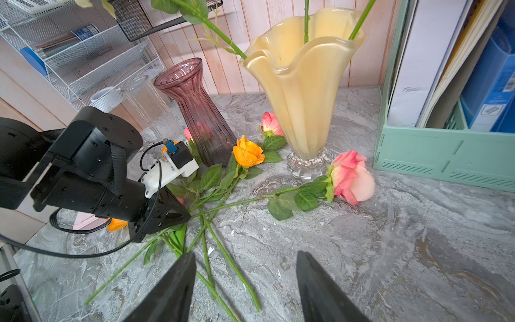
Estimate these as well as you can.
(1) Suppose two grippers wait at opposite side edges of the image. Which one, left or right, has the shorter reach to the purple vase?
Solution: left
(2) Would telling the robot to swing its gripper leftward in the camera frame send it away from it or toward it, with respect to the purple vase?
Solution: toward it
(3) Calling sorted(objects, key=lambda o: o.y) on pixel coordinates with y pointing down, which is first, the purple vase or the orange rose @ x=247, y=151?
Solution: the purple vase
